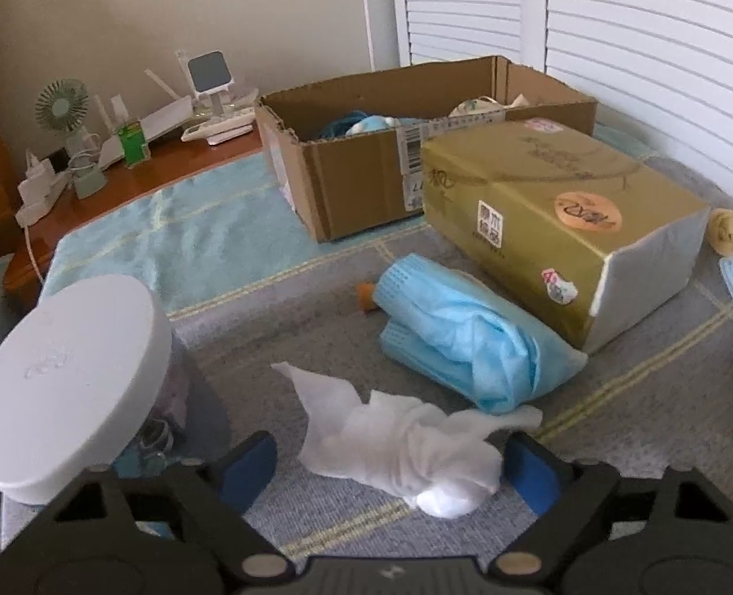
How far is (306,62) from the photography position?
2.771 feet

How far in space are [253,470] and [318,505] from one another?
0.04 metres

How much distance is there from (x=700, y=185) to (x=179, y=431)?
1.318 ft

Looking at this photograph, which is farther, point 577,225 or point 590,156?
point 590,156

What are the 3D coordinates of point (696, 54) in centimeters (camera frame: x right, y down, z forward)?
(29.1, -23.3, 26.0)

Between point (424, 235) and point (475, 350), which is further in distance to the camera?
point (424, 235)

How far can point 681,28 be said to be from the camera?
260 millimetres

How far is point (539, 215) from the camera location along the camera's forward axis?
16.6cm

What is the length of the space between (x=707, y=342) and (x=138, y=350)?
251 millimetres

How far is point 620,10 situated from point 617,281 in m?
0.37

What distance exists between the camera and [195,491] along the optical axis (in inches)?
3.07

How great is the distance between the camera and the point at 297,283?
0.803 ft

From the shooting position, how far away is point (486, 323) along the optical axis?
15.2 centimetres

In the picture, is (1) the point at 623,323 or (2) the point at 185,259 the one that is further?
(2) the point at 185,259

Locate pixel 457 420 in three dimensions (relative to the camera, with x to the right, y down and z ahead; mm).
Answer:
(29, 40, 135)

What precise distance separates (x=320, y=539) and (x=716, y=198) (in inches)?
14.27

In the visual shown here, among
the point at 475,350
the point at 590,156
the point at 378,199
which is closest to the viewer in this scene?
the point at 475,350

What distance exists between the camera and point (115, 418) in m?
0.11

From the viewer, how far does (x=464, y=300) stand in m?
0.17

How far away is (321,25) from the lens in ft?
2.64

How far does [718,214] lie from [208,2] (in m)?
0.91

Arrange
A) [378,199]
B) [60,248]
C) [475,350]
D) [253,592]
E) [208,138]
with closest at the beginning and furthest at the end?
[253,592] → [475,350] → [378,199] → [60,248] → [208,138]

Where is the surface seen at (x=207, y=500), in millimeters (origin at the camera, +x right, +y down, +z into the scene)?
(-32, 40, 75)
